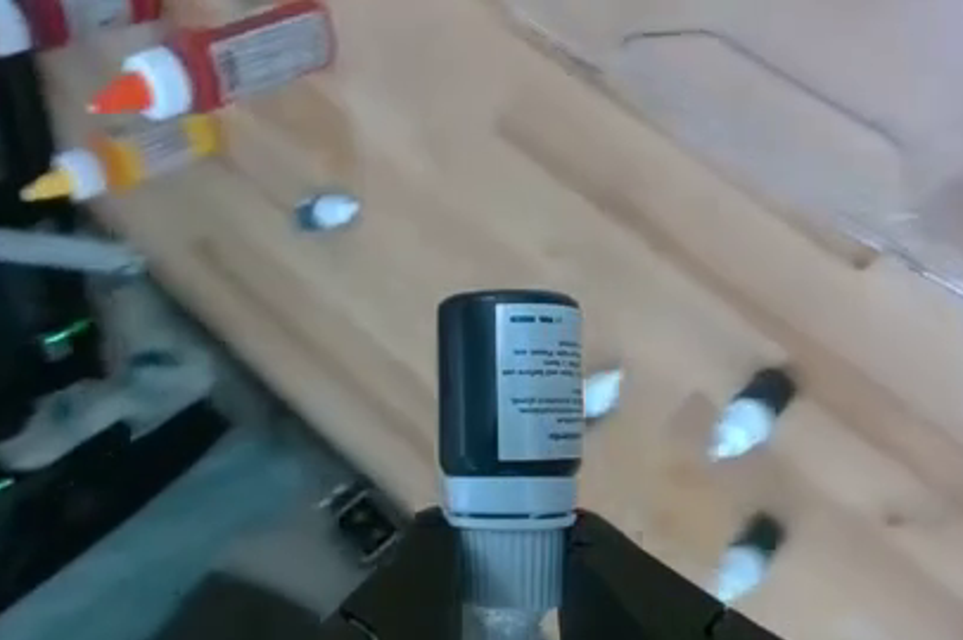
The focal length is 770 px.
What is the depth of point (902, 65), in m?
0.222
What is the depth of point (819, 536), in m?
0.339
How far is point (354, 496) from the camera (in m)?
0.614
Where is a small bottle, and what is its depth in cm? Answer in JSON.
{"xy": [103, 167], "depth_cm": 43.7}
